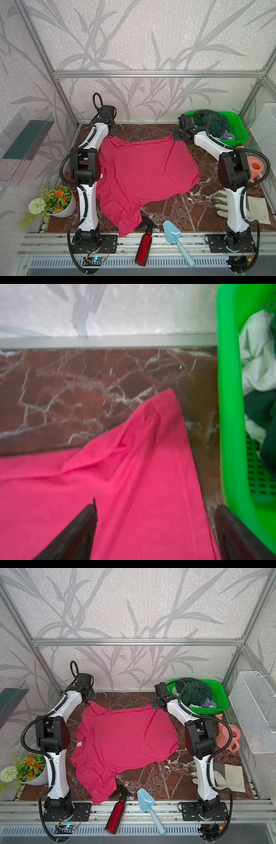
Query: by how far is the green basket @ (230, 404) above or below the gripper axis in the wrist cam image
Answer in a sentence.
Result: That's 5.0 cm up, gripper frame.
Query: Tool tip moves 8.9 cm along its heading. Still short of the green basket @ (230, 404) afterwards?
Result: No
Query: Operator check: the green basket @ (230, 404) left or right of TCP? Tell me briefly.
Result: Right, as far as I can tell.
